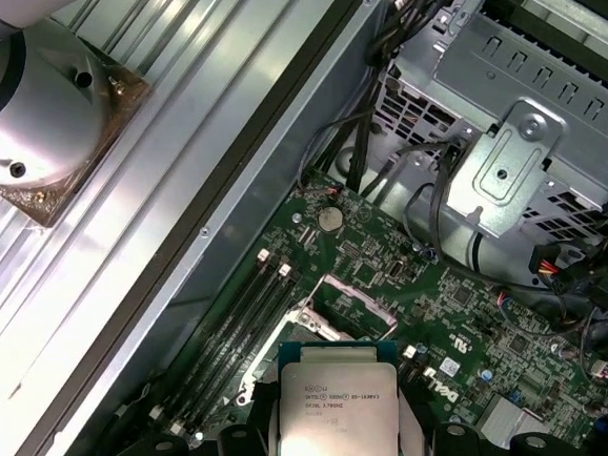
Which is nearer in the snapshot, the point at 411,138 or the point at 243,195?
the point at 243,195

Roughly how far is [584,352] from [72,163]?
449 millimetres

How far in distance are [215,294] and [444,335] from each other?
7.35 inches

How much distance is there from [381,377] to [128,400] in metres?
0.231

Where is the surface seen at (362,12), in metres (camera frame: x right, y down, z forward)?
(0.029, -0.105, 0.203)

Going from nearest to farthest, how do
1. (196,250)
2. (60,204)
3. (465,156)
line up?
(196,250), (465,156), (60,204)

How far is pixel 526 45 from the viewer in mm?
266

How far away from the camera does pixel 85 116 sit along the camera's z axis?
348 millimetres

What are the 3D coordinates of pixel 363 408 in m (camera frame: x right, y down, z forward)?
(0.021, 0.064, 0.144)

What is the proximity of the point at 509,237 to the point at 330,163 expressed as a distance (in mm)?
164

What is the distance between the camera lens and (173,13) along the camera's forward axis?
388 millimetres

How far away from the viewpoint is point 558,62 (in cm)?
26.4

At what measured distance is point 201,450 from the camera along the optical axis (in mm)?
104

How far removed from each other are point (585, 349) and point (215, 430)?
30.1 cm

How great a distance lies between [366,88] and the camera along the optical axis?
35.2 centimetres

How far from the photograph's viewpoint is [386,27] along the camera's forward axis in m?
0.270

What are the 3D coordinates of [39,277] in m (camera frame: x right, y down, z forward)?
(-0.233, 0.044, 0.368)

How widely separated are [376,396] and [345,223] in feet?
0.681

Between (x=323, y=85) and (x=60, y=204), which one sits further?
(x=60, y=204)

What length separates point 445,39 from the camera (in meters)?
0.213

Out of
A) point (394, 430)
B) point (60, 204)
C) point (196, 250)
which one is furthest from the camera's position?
point (60, 204)

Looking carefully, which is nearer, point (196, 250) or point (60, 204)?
point (196, 250)

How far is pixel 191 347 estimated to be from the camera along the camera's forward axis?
1.102 ft
